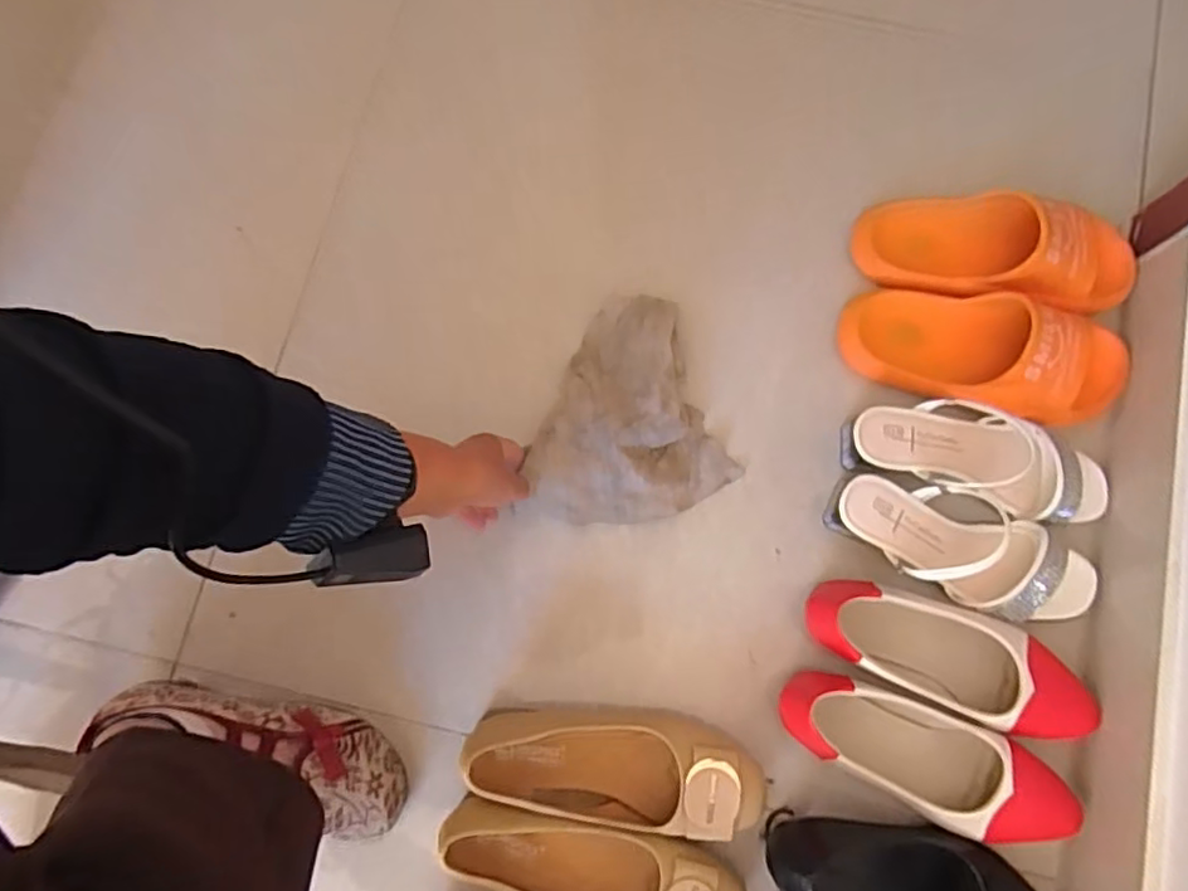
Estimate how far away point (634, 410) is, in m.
0.664
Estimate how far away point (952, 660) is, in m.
0.612
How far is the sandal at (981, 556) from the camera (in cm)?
64.9
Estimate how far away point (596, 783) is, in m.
0.573
